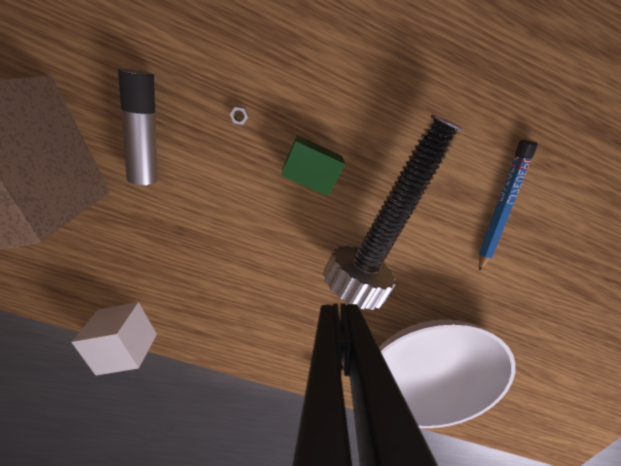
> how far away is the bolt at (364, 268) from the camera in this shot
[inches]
9.0 in
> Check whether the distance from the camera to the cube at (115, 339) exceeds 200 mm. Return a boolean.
True
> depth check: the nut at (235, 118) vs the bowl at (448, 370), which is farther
The bowl
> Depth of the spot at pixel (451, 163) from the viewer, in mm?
230 mm
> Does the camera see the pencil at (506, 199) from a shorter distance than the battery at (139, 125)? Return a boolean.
False
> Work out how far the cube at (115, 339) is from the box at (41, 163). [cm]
13.4 cm
